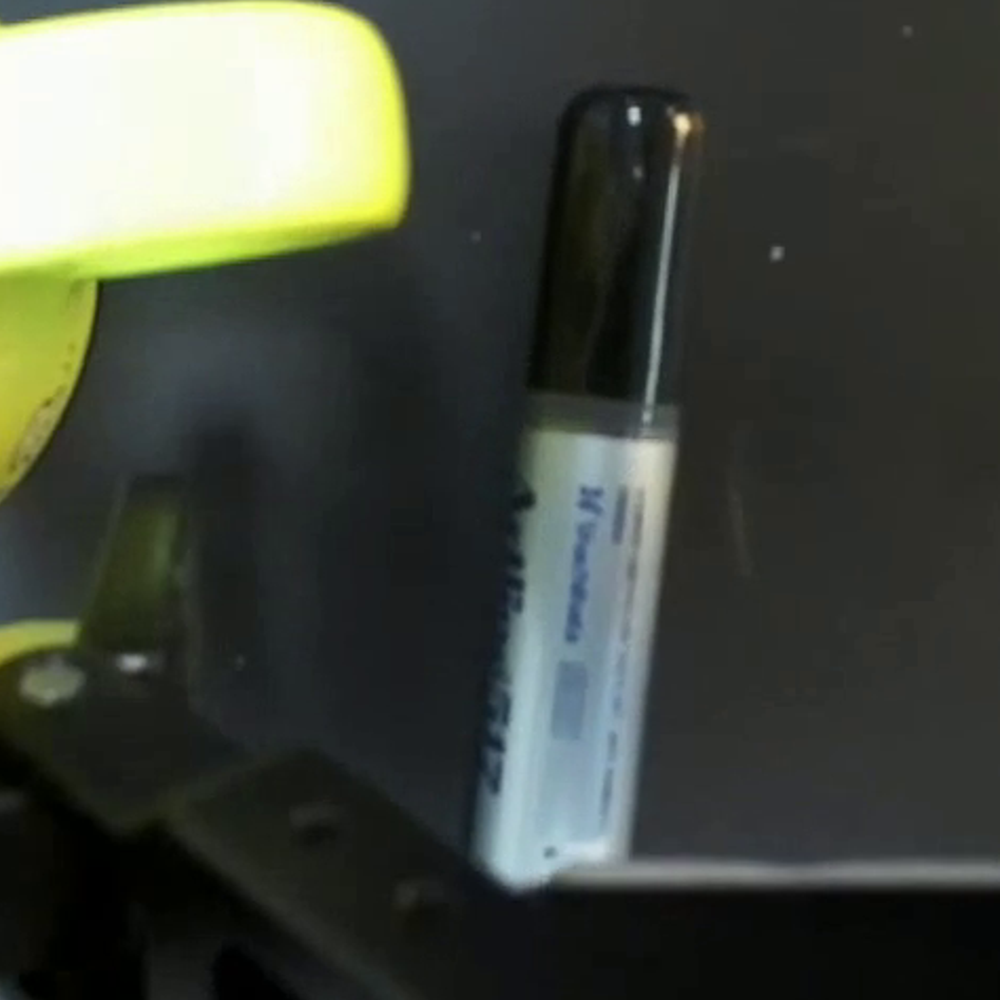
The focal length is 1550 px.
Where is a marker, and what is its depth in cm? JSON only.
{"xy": [600, 444], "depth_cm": 17.3}
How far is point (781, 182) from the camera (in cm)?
18.9
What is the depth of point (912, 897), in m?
0.095
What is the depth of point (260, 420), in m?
0.191
